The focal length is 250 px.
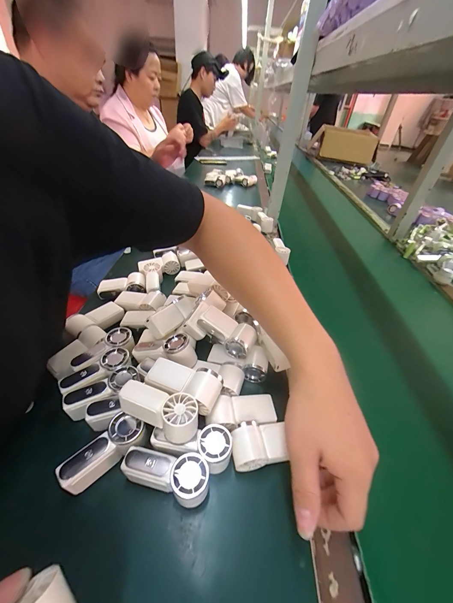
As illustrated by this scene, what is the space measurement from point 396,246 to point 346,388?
771 millimetres

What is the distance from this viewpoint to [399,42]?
0.880 ft

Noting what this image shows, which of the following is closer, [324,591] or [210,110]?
[324,591]

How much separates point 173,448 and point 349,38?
2.115ft

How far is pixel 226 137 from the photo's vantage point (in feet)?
5.89

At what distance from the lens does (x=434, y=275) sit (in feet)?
2.19

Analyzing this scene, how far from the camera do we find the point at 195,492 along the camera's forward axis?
0.25 meters

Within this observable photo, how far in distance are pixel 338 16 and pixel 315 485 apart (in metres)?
0.72

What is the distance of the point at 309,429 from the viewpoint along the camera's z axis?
0.23 meters

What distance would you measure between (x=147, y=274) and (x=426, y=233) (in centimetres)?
82.9

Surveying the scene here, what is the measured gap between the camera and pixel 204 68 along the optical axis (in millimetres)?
1504

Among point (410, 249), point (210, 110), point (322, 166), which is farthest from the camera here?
point (210, 110)

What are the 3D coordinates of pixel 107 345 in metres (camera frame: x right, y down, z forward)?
(-0.181, 0.068, 0.381)

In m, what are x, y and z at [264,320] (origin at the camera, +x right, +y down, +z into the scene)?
(0.044, 0.022, 0.293)

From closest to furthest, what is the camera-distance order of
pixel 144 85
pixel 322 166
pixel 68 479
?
pixel 68 479, pixel 144 85, pixel 322 166

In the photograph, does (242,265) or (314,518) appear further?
(242,265)

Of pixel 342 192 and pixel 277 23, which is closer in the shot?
pixel 342 192

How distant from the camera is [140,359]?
1.245 ft

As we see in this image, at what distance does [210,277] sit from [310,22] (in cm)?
58.1

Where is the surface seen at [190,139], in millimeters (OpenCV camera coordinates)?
(-182, -817, 1259)

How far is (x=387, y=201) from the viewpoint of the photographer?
3.628ft

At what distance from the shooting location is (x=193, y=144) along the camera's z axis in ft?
4.15

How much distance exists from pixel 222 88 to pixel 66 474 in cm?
255.1
